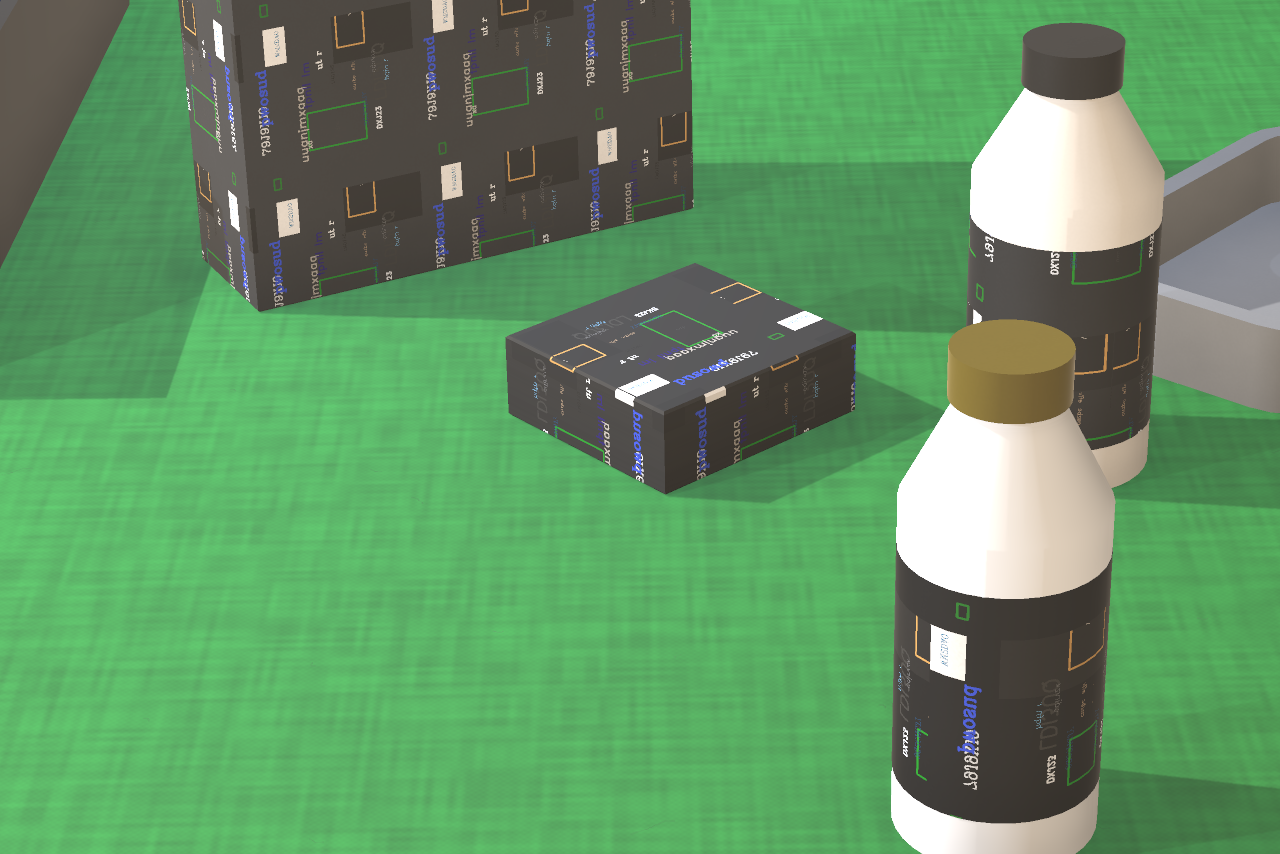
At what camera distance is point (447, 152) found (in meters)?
1.072

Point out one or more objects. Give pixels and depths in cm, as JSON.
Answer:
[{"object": "bottle", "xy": [1075, 231], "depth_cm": 89.2}]

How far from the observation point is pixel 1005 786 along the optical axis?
747mm

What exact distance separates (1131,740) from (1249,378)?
0.671 feet

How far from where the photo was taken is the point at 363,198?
1.063 metres

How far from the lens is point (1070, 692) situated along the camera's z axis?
0.740 m

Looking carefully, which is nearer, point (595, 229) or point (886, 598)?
point (886, 598)

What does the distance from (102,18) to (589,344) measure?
41.4 cm

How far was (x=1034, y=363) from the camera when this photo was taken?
713 mm

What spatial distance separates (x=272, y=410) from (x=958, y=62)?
1.307 ft

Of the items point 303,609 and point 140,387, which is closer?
point 303,609

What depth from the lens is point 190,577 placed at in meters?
0.898

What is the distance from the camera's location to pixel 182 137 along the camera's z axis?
1.209 m

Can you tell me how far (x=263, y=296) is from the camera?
1.059 meters

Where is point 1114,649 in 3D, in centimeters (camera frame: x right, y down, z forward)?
(13.3, 6.2, 85.2)

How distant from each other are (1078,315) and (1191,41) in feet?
1.353

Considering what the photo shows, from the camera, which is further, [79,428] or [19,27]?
[19,27]

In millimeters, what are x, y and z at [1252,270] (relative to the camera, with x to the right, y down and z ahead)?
(215, -55, 1068)
